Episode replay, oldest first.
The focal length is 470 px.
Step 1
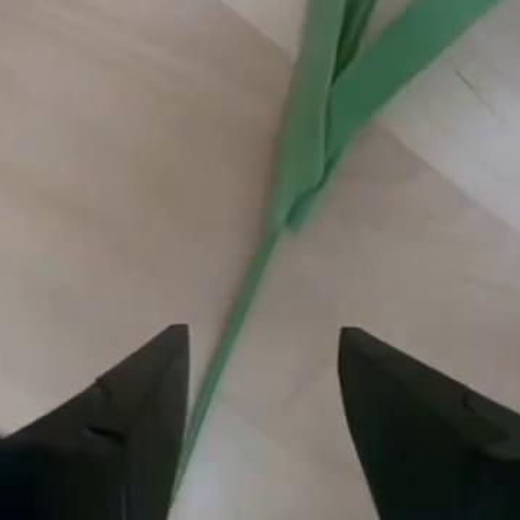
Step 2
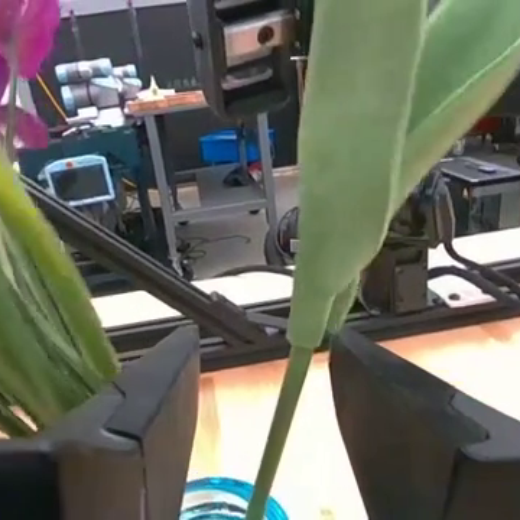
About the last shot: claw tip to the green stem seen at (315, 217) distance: 1.5 inches.
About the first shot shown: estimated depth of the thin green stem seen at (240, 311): 5.8 inches.
